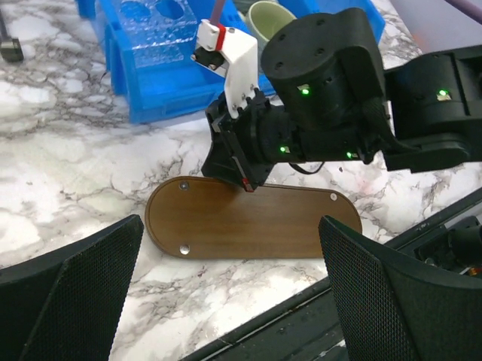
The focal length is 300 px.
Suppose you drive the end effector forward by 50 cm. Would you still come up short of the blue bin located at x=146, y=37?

no

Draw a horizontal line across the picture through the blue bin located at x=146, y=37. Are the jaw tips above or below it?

below

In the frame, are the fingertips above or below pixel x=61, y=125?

below

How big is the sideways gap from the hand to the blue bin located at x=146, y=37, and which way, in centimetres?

11.4 cm left

